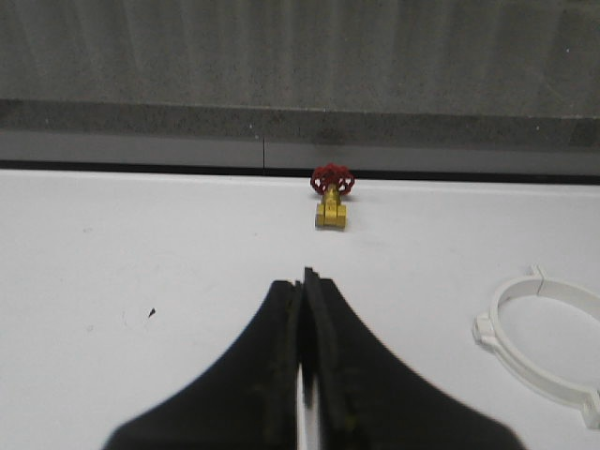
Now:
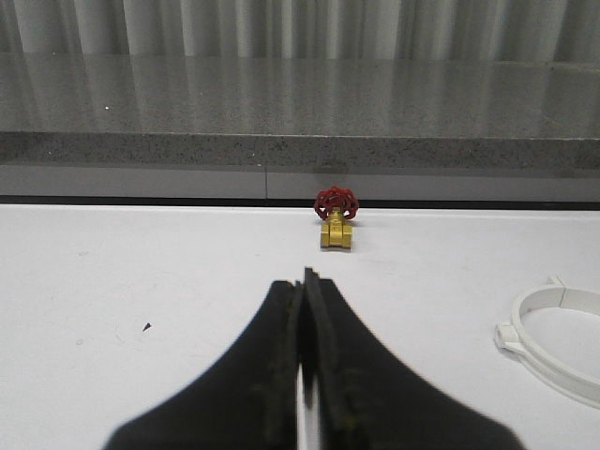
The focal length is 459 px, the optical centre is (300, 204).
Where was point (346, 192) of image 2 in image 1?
[342, 170]
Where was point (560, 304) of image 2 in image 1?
[537, 292]
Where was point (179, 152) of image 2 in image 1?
[176, 123]
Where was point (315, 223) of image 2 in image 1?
[311, 197]
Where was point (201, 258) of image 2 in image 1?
[201, 235]
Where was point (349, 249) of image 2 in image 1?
[343, 229]
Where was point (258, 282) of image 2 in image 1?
[256, 265]
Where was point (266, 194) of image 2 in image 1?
[264, 163]
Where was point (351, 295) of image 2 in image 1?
[343, 280]
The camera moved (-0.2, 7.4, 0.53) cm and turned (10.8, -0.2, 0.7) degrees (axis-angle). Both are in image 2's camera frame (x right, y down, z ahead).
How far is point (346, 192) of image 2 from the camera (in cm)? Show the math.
Match in image 1: (342, 170)
Lens distortion: small
With the camera's turn undone = (342, 170) rotated by (-10.8, 0.2, -0.7) degrees = (344, 256)
Shift in y = 256 − 192 = 64 px
Pixels from centre = 256 − 204 = 52 px
Depth = (focal length × move down − pixels from centre × move ahead) ÷ shift = (459 × 7.4 − 52 × 0.53) ÷ 64 = (3396.6 − 27.56) ÷ 64 = 3369.04 ÷ 64 = 52.6 cm
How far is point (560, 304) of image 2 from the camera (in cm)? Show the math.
Match in image 1: (537, 292)
Lens distortion: small
With the camera's turn undone = (537, 292) rotated by (-10.8, 0.2, -0.7) degrees = (554, 383)
Shift in y = 383 − 304 = 79 px
Pixels from centre = 383 − 204 = 179 px
Depth = (focal length × move down − pixels from centre × move ahead) ÷ shift = (459 × 7.4 − 179 × 0.53) ÷ 79 = (3396.6 − 94.87) ÷ 79 = 3301.73 ÷ 79 = 41.8 cm
